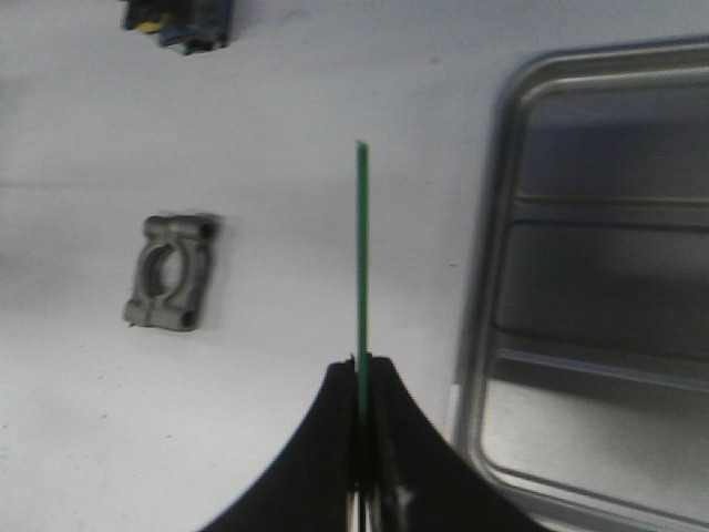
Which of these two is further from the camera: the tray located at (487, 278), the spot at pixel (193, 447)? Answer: The spot at pixel (193, 447)
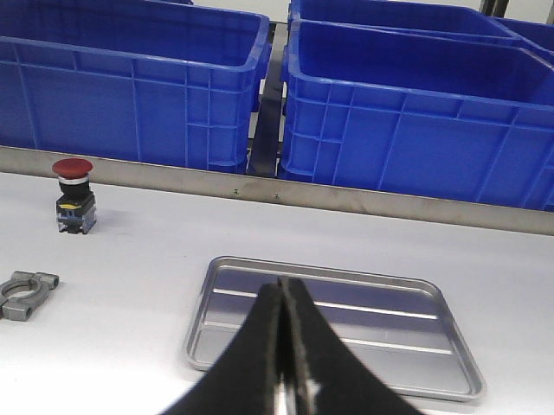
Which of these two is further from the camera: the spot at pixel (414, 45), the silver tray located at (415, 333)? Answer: The spot at pixel (414, 45)
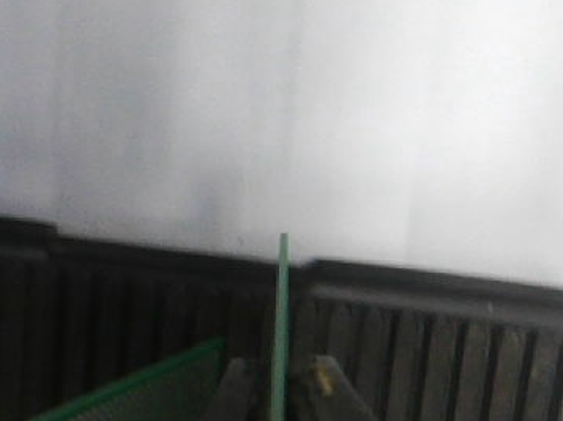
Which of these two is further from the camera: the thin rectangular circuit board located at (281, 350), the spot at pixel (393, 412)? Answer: The spot at pixel (393, 412)
